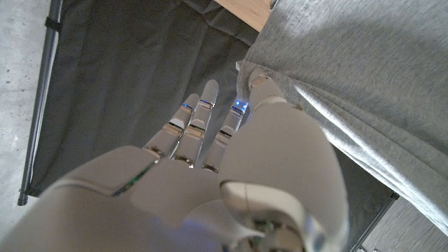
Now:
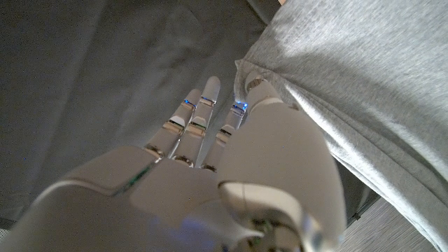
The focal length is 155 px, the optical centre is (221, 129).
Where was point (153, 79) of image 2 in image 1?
[215, 112]
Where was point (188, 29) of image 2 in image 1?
[232, 80]
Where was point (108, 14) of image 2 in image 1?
[191, 84]
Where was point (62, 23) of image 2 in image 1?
[170, 95]
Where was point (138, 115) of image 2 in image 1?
[208, 136]
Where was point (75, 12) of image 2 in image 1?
[176, 88]
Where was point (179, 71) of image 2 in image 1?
[229, 104]
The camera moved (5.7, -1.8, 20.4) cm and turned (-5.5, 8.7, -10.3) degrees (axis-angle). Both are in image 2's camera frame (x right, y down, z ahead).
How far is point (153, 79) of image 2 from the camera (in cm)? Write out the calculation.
Same point in image 1: (215, 112)
Lens distortion: small
With the camera's turn undone = (215, 112) rotated by (5.5, -8.7, 10.3) degrees = (196, 93)
Disparity in x = 196 − 153 = 43 px
Pixels from centre = 196 − 221 = -25 px
Depth = (focal length × move right − pixels from centre × move ahead) ÷ disparity = (155 × 5.7 − (-25) × 20.4) ÷ 43 = (883.5 − (-510)) ÷ 43 = 1393.5 ÷ 43 = 32.4 cm
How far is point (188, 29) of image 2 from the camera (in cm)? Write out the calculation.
Same point in image 1: (232, 80)
Lens distortion: small, but non-square pixels can throw off triangulation
Estimated depth ≈ 31.0 cm
